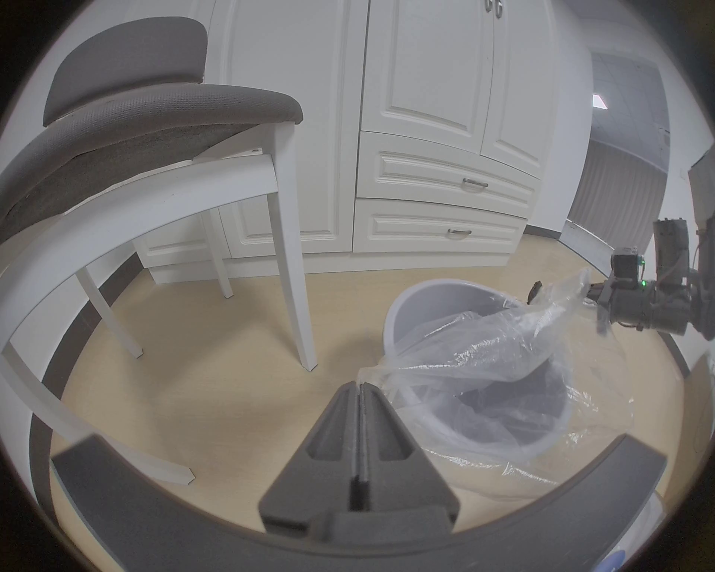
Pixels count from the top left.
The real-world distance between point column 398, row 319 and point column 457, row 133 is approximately 59.9 cm.
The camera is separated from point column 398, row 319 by 20.8 cm.
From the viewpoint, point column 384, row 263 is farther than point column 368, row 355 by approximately 26.9 cm.
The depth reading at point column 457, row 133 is 43.8 cm.
